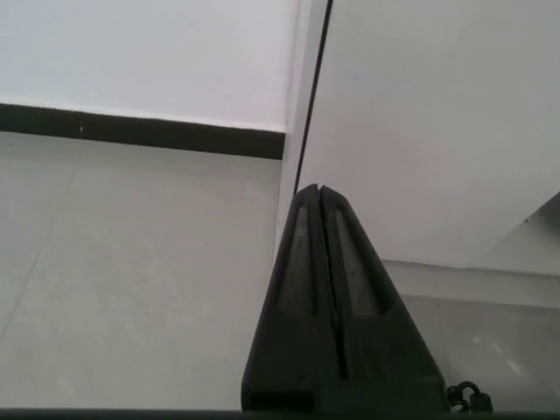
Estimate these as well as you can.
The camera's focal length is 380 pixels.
How far is the point at (319, 54) located from the point at (120, 105) (centimeters)? Round it.
=> 53
What's the camera depth reading for the point at (319, 54) (centimeters)? Round it.
=> 28
Range to the point at (84, 161) (centimeters)? Round it.
=> 73
